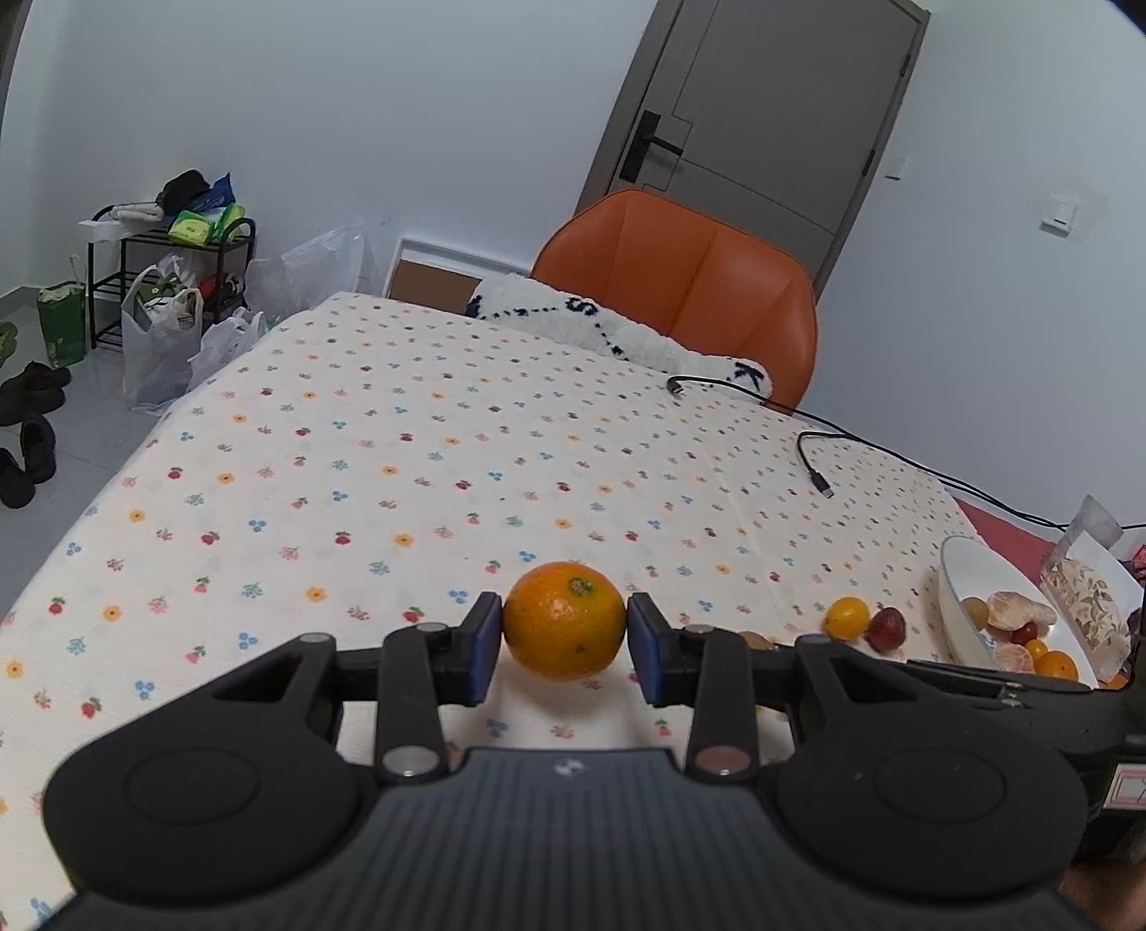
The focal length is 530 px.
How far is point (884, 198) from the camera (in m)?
1.35
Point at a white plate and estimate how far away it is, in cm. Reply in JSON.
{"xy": [973, 570], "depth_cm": 33.8}
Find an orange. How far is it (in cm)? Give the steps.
Location: (563, 615)
Edge pixels: (564, 562), (564, 680)
Apparent size = 680 - 562 = 118 px
Physical size ≈ 3.3 cm
Depth = focal length × physical size / apparent size = 530 × 3.3 / 118 = 14.8 cm
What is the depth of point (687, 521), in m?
0.30
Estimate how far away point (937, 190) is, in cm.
110.8
